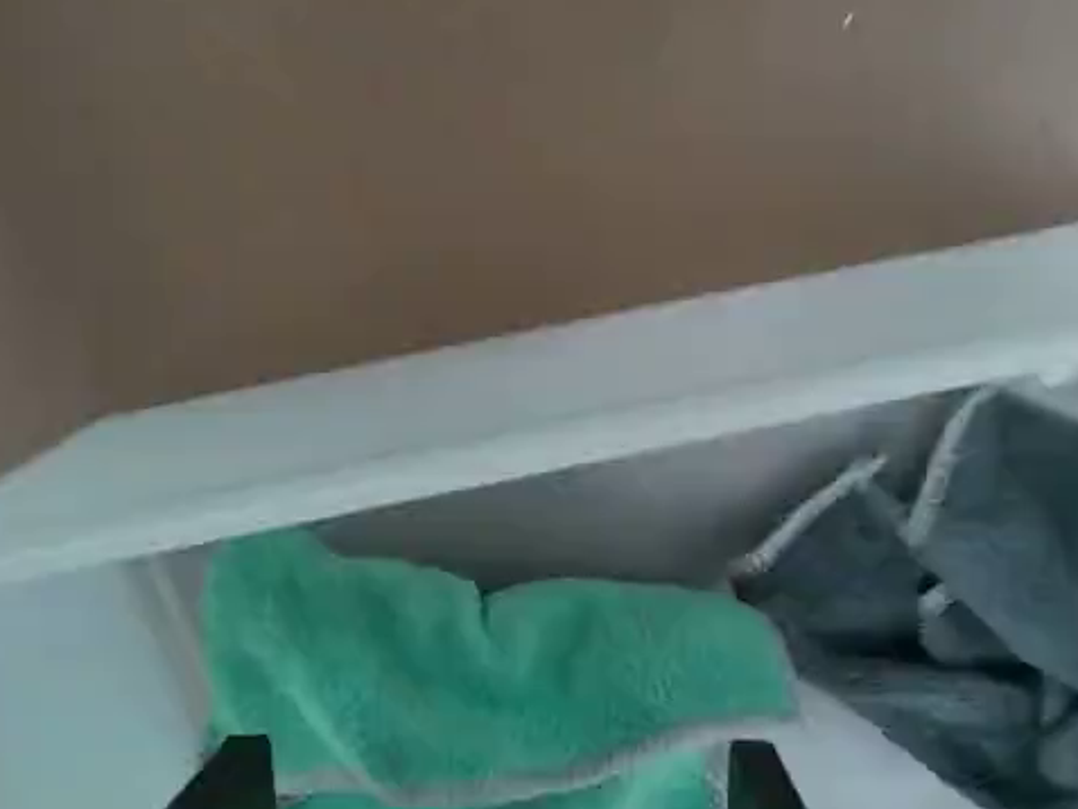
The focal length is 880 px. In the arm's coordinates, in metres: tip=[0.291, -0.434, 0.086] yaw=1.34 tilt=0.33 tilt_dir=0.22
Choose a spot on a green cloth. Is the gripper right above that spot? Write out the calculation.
Green cloth: at (484, 746)
Where the gripper would land: (477, 531)
Offset right in the picture ≈ -0.002 m
Offset up in the picture ≈ -0.025 m
Picture right, in the arm's axes = (cos(yaw), sin(yaw)) = (cos(1.34), sin(1.34)) = (0.229, 0.973)
Picture up, in the arm's axes = (-sin(yaw), cos(yaw)) = (-0.973, 0.229)
Move = offset right × picture right + offset up × picture up = -0.002 × (0.229, 0.973) + (-0.025) × (-0.973, 0.229) = (0.024, -0.008) m
Goal = tip + move = (0.291, -0.434) + (0.024, -0.008) = (0.315, -0.442) m
Distance to move = √(0.024² + (-0.008)²) = 0.025 m
Lined up (within 0.02 m)? 0.025 ≥ 0.02, so no
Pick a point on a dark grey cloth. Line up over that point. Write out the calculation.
Dark grey cloth: at (1052, 627)
Where the gripper would land: (477, 531)
Offset right in the picture ≈ 0.153 m
Offset up in the picture ≈ -0.025 m
Picture right, in the arm's axes = (cos(yaw), sin(yaw)) = (cos(1.34), sin(1.34)) = (0.229, 0.973)
Picture up, in the arm's axes = (-sin(yaw), cos(yaw)) = (-0.973, 0.229)
Move = offset right × picture right + offset up × picture up = 0.153 × (0.229, 0.973) + (-0.025) × (-0.973, 0.229) = (0.059, 0.143) m
Goal = tip + move = (0.291, -0.434) + (0.059, 0.143) = (0.350, -0.291) m
Distance to move = √(0.059² + 0.143²) = 0.155 m
Already lined up (within 0.02 m)? 0.155 ≥ 0.02, so no
